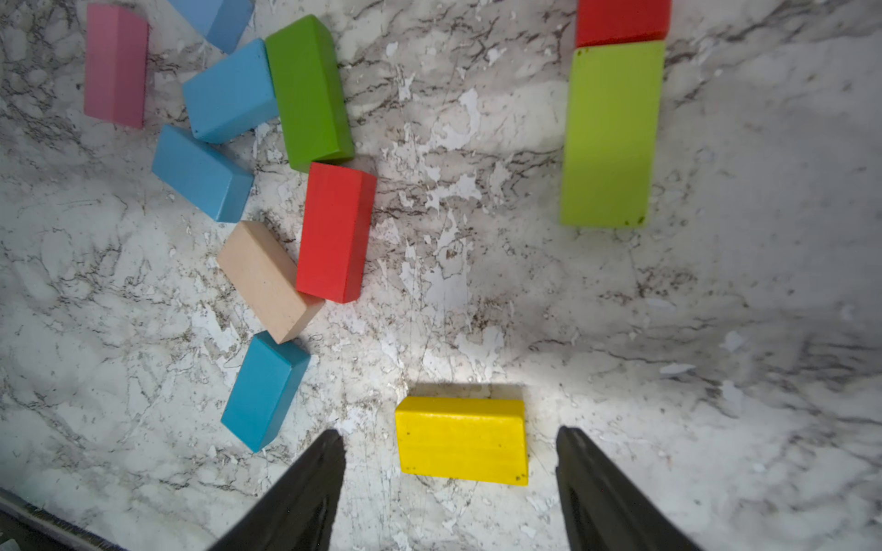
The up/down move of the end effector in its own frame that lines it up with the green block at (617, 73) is 9.8 centimetres up.
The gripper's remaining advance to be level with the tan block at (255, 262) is 8.6 centimetres.
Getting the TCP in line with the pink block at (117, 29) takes 19.1 centimetres left and 12.6 centimetres up.
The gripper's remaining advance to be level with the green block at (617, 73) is 6.7 centimetres.
